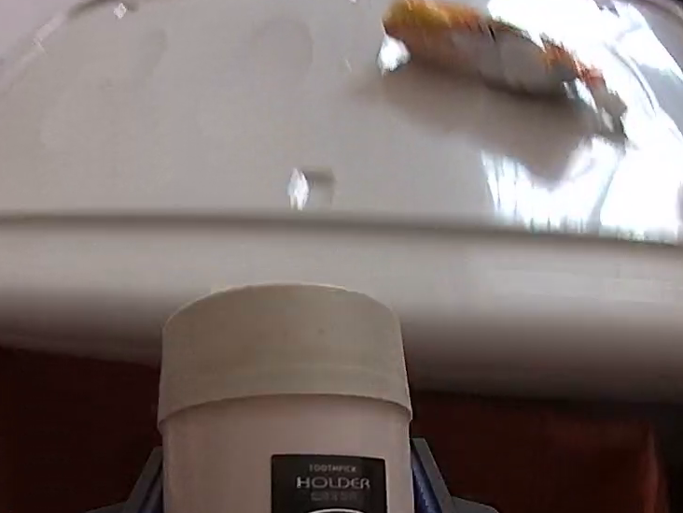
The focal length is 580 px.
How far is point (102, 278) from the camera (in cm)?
24.2
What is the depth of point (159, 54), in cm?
40.6
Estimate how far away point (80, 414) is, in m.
0.33
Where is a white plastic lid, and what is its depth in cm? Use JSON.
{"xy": [267, 340], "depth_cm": 9.2}
